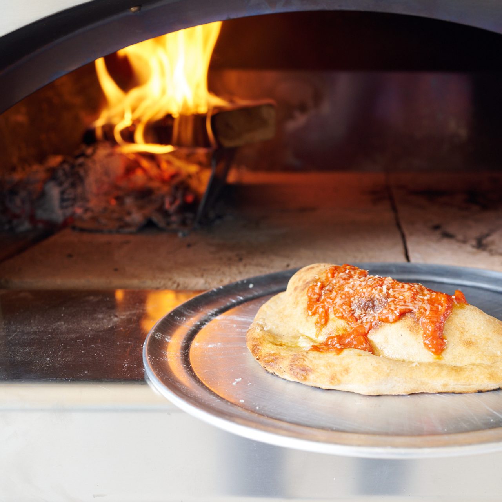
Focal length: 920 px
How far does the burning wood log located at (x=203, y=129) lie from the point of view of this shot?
1136 mm.
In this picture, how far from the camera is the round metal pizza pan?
616 mm.
